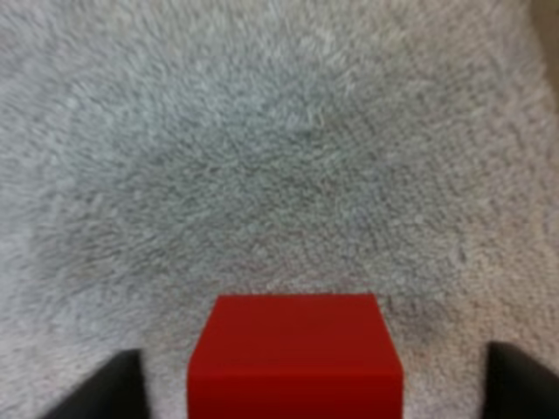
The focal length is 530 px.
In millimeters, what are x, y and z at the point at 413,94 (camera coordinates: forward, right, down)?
(123, 29, -28)

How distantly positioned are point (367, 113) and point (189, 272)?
0.058 m

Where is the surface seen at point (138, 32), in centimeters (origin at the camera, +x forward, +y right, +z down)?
(11.8, -3.3, -4.1)

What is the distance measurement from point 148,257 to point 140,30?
5.3cm

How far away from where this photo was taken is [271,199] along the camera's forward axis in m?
0.128

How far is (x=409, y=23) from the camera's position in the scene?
11.9 cm

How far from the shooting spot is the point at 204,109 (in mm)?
123

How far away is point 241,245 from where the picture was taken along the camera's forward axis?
0.429ft

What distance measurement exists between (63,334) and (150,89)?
6.6 centimetres

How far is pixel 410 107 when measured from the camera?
0.123m

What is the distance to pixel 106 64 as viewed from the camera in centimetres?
12.0

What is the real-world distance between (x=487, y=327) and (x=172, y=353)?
0.265ft

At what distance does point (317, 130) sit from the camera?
0.408 feet

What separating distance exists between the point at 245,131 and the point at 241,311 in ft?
0.136

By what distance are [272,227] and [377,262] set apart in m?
0.028

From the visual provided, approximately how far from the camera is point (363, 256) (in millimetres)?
132

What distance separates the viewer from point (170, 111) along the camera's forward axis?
0.402ft

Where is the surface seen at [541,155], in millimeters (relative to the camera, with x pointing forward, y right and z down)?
(127, 60, -15)
